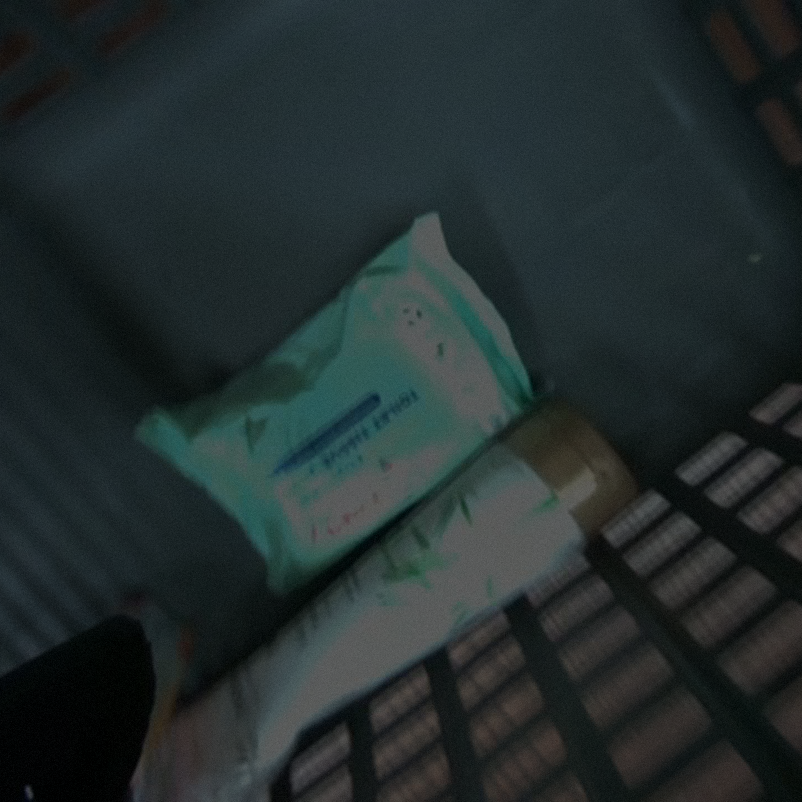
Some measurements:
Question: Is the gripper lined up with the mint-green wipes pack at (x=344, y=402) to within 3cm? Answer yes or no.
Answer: No

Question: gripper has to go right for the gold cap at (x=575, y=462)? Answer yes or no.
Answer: Yes

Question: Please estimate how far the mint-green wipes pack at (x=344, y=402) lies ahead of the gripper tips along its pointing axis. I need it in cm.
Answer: Still 15.1cm.

